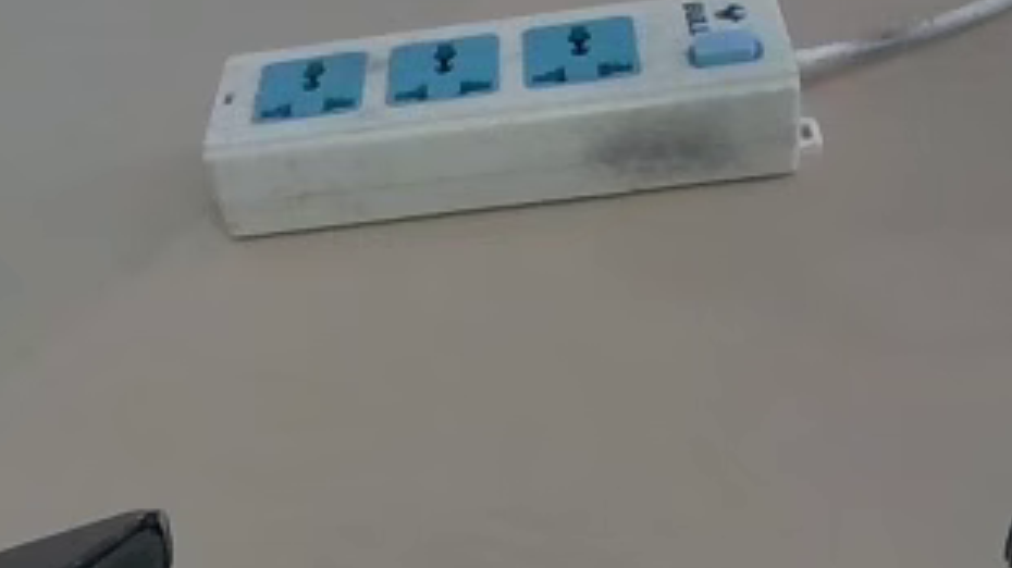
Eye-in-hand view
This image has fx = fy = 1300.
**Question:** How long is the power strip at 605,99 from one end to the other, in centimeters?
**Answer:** 17.1 cm

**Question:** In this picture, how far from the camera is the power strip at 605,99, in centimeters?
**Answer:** 36.7 cm

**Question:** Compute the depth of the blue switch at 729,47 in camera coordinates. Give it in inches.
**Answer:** 14.5 in

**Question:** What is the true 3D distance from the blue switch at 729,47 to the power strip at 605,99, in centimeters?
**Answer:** 3.9 cm

